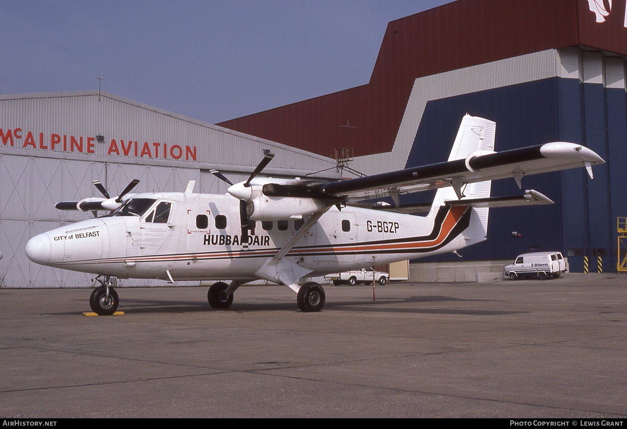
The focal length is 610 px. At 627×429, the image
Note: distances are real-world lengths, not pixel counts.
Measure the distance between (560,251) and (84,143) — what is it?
3581cm

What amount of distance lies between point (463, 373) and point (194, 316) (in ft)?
31.5

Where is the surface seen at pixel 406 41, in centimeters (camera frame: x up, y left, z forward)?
(1672, -902, 5925)

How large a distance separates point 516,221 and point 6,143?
38339 mm

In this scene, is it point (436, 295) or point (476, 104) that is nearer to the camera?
point (436, 295)

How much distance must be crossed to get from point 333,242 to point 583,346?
10.2m

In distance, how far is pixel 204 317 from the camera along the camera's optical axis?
15.0 m

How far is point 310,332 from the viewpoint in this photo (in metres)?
11.3

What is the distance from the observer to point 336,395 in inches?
222

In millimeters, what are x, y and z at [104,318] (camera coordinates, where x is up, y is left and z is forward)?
(-2418, 4841, 14227)

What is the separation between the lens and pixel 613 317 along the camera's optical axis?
537 inches

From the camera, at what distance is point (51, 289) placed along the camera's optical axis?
38.1 metres

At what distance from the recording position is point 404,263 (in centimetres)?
5216

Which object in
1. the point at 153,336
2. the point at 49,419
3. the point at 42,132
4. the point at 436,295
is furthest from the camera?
the point at 42,132

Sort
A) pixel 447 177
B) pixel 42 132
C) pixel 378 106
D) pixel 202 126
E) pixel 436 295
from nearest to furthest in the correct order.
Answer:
pixel 447 177, pixel 436 295, pixel 42 132, pixel 202 126, pixel 378 106

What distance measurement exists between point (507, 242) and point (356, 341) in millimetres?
44042

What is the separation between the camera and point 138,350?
8.95 meters

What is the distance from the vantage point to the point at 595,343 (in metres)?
9.19

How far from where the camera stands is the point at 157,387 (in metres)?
6.03

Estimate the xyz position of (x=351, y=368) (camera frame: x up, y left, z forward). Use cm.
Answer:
(-181, -44, 720)

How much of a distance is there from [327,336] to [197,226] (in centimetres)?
665

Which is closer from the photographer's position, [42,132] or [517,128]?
[42,132]

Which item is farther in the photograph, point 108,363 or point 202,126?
point 202,126
